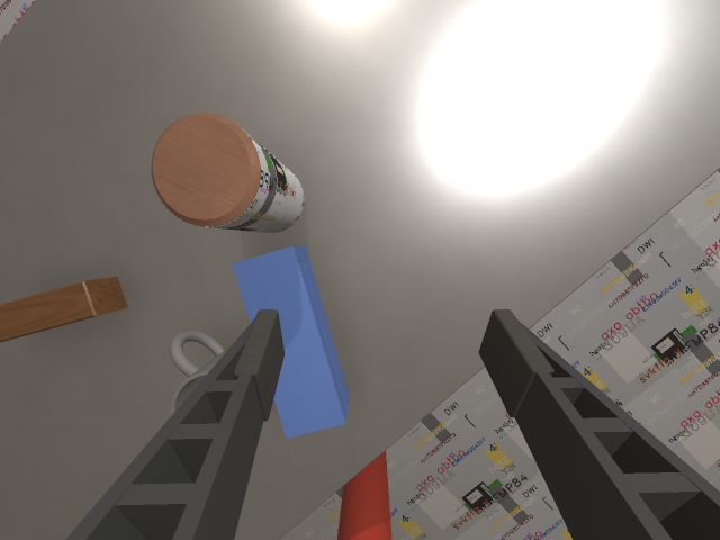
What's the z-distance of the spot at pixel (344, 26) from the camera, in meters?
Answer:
about 0.275 meters
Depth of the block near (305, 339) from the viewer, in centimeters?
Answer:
about 25.6 centimeters
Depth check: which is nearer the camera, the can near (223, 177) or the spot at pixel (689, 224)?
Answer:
the can near (223, 177)
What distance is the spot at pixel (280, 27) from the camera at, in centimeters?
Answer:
about 27.7 centimeters
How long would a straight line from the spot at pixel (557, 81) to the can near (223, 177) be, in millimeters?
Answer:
about 304 millimeters
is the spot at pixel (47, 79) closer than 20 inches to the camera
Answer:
yes
